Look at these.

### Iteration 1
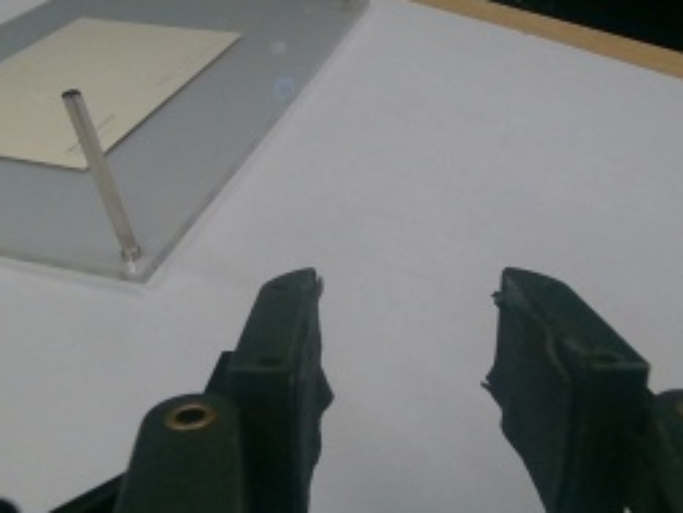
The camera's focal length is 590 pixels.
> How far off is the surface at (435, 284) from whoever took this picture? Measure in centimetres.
22.4 cm
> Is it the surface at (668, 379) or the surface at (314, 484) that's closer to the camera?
the surface at (314, 484)
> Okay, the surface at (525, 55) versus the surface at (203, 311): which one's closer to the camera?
the surface at (203, 311)
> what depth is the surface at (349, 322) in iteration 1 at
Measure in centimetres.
20.9 cm

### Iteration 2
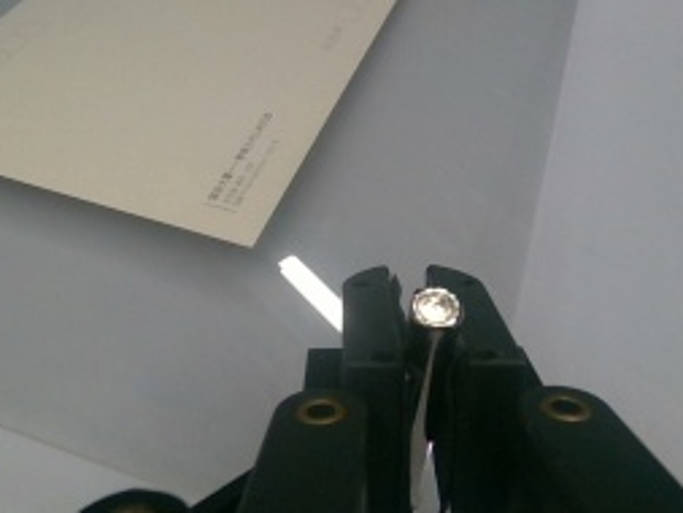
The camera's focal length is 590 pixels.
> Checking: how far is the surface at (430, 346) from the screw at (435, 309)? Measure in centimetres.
0.5 cm
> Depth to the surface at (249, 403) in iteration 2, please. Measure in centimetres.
14.7 cm
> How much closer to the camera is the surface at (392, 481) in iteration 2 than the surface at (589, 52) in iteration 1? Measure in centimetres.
32.2 cm
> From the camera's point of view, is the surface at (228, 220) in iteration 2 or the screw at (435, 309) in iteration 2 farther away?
the surface at (228, 220) in iteration 2
